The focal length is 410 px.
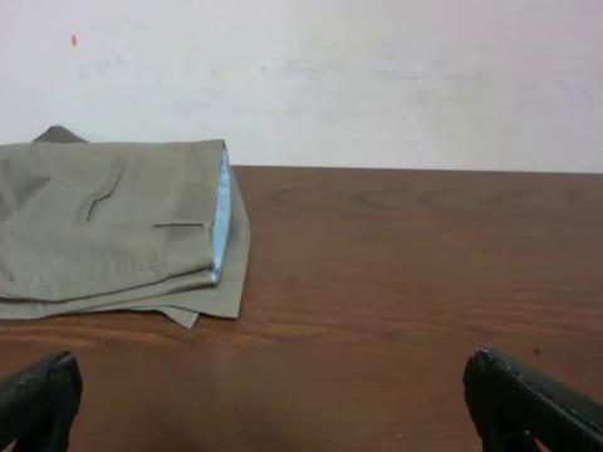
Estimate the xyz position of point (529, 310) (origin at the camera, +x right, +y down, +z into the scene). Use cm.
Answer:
(20.9, 7.8, 38.7)

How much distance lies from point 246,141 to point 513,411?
1.752 feet

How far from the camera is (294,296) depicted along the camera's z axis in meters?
0.37

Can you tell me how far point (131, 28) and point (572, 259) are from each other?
0.58 meters

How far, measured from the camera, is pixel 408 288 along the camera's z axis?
15.60 inches

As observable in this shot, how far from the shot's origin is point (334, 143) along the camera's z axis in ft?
1.96

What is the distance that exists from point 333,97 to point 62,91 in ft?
1.17

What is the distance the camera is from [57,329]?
0.31 meters

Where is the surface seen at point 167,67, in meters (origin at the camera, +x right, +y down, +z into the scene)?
(-0.170, -0.202, 0.506)

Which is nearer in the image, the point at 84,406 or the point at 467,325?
the point at 84,406

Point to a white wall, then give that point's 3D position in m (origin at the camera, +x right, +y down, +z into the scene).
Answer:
[373, 75], at (0.096, -0.201, 0.554)

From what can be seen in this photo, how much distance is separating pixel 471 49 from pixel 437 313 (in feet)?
1.24

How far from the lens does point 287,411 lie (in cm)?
27.1

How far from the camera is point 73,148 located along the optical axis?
16.47 inches

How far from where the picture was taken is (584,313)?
15.45 inches

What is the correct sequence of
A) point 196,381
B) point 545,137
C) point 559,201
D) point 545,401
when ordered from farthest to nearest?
point 545,137, point 559,201, point 196,381, point 545,401

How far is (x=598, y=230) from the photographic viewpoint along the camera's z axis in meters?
0.54
